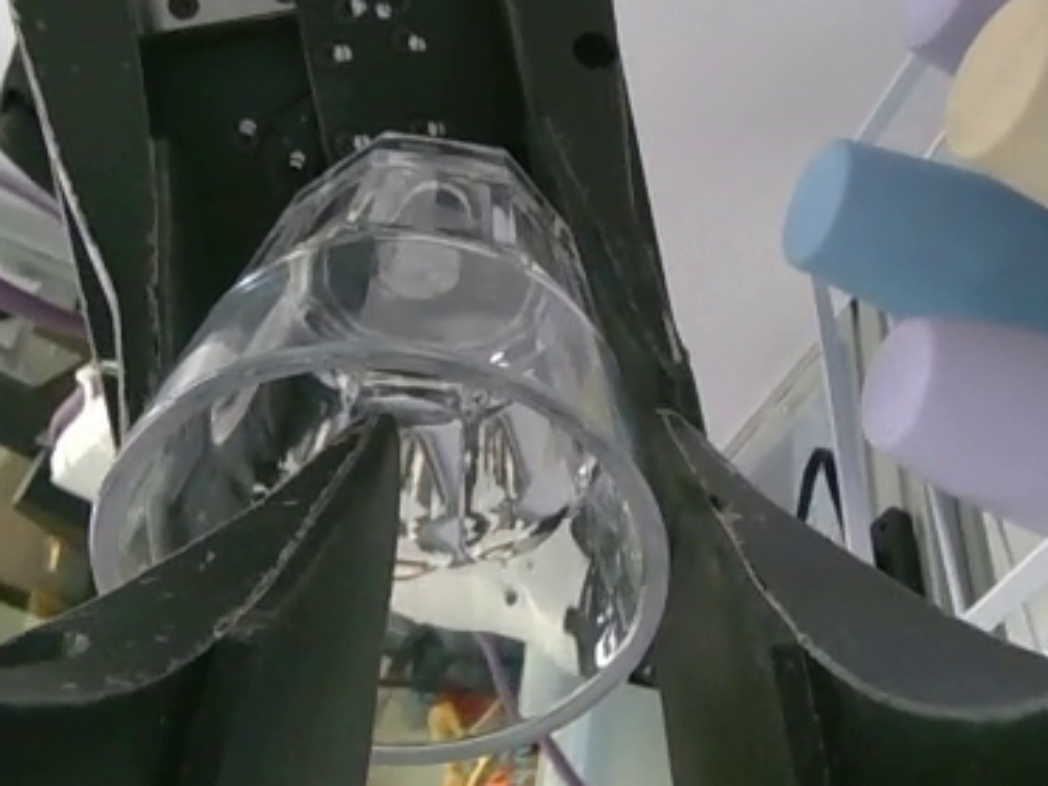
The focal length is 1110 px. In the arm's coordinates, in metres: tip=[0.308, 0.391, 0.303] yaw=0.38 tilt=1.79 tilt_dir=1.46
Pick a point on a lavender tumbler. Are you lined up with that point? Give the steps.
Lavender tumbler: pixel (1009, 418)
Where the gripper would land if it went straight down: (521, 429)
Offset right in the picture ≈ -0.021 m (as if seen from straight overhead; perspective puts the point's pixel right of the landing spot)
Offset up in the picture ≈ 0.214 m
Picture right, in the arm's axes = (cos(yaw), sin(yaw)) = (cos(0.38), sin(0.38)) = (0.929, 0.371)
Picture up, in the arm's axes = (-sin(yaw), cos(yaw)) = (-0.371, 0.929)
Move = offset right × picture right + offset up × picture up = -0.021 × (0.929, 0.371) + 0.214 × (-0.371, 0.929) = (-0.099, 0.191) m
Target = tip + move = (0.308, 0.391) + (-0.099, 0.191) = (0.209, 0.582) m
Length of the move = √((-0.099)² + 0.191²) = 0.215 m
Lined up (within 0.02 m)? 0.215 ≥ 0.02, so no
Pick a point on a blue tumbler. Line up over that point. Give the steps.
Blue tumbler: pixel (922, 240)
Where the gripper would land if it went straight down: (521, 429)
Offset right in the picture ≈ 0.010 m
Offset up in the picture ≈ 0.302 m
Picture right, in the arm's axes = (cos(yaw), sin(yaw)) = (cos(0.38), sin(0.38)) = (0.929, 0.371)
Picture up, in the arm's axes = (-sin(yaw), cos(yaw)) = (-0.371, 0.929)
Move = offset right × picture right + offset up × picture up = 0.010 × (0.929, 0.371) + 0.302 × (-0.371, 0.929) = (-0.103, 0.284) m
Target = tip + move = (0.308, 0.391) + (-0.103, 0.284) = (0.205, 0.675) m
Length of the move = √((-0.103)² + 0.284²) = 0.302 m
Lined up already (within 0.02 m)? 0.302 ≥ 0.02, so no
